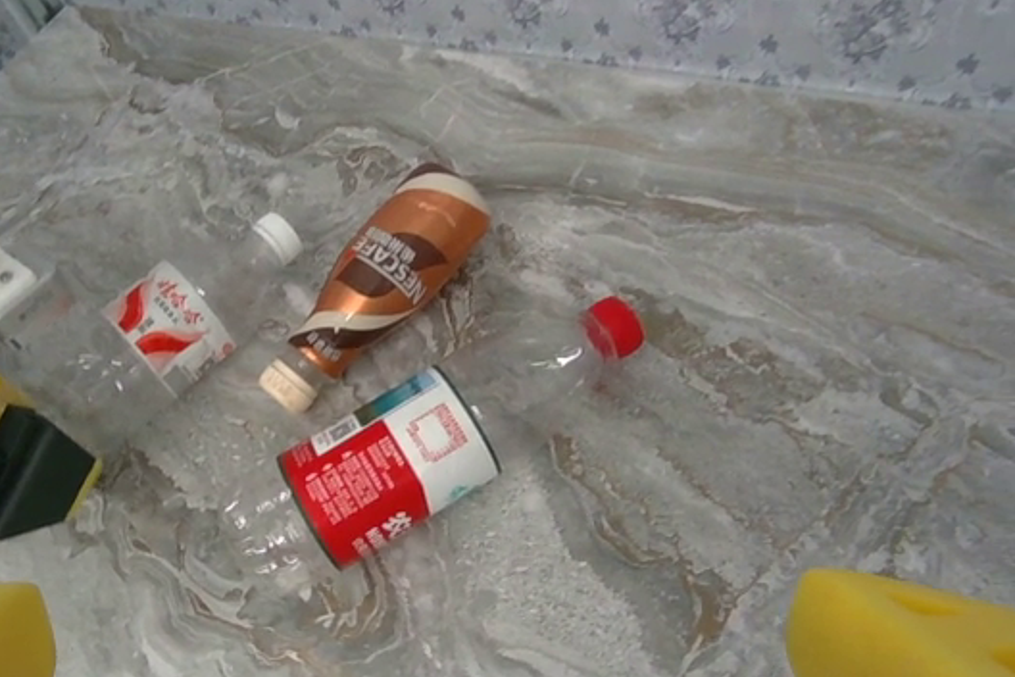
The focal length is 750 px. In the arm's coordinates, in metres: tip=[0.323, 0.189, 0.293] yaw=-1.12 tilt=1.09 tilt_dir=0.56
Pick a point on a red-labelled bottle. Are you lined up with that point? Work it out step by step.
Red-labelled bottle: pixel (381, 477)
Going straight down, the gripper lands: below the image
Error right in the image ≈ -0.060 m
Error up in the image ≈ 0.122 m
Image right, in the arm's axes = (cos(yaw), sin(yaw)) = (cos(-1.12), sin(-1.12)) = (0.436, -0.900)
Image up, in the arm's axes = (-sin(yaw), cos(yaw)) = (0.900, 0.436)
Move = error right × image right + error up × image up = -0.060 × (0.436, -0.900) + 0.122 × (0.900, 0.436) = (0.084, 0.107) m
Target = tip + move = (0.323, 0.189) + (0.084, 0.107) = (0.407, 0.296) m
Length of the move = √(0.084² + 0.107²) = 0.136 m
Lined up (within 0.02 m)? 0.136 ≥ 0.02, so no
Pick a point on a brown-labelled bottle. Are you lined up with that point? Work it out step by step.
Brown-labelled bottle: pixel (395, 266)
Going straight down, the gripper lands: below the image
Error right in the image ≈ -0.054 m
Error up in the image ≈ 0.248 m
Image right, in the arm's axes = (cos(yaw), sin(yaw)) = (cos(-1.12), sin(-1.12)) = (0.436, -0.900)
Image up, in the arm's axes = (-sin(yaw), cos(yaw)) = (0.900, 0.436)
Move = error right × image right + error up × image up = -0.054 × (0.436, -0.900) + 0.248 × (0.900, 0.436) = (0.200, 0.157) m
Target = tip + move = (0.323, 0.189) + (0.200, 0.157) = (0.523, 0.346) m
Length of the move = √(0.200² + 0.157²) = 0.254 m
Lined up (within 0.02 m)? 0.254 ≥ 0.02, so no
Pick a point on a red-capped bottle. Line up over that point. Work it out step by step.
Red-capped bottle: pixel (564, 356)
Going straight down, the gripper lands: below the image
Error right in the image ≈ 0.031 m
Error up in the image ≈ 0.206 m
Image right, in the arm's axes = (cos(yaw), sin(yaw)) = (cos(-1.12), sin(-1.12)) = (0.436, -0.900)
Image up, in the arm's axes = (-sin(yaw), cos(yaw)) = (0.900, 0.436)
Move = error right × image right + error up × image up = 0.031 × (0.436, -0.900) + 0.206 × (0.900, 0.436) = (0.199, 0.062) m
Target = tip + move = (0.323, 0.189) + (0.199, 0.062) = (0.522, 0.251) m
Length of the move = √(0.199² + 0.062²) = 0.208 m
Lined up before moving (within 0.02 m)? 0.208 ≥ 0.02, so no
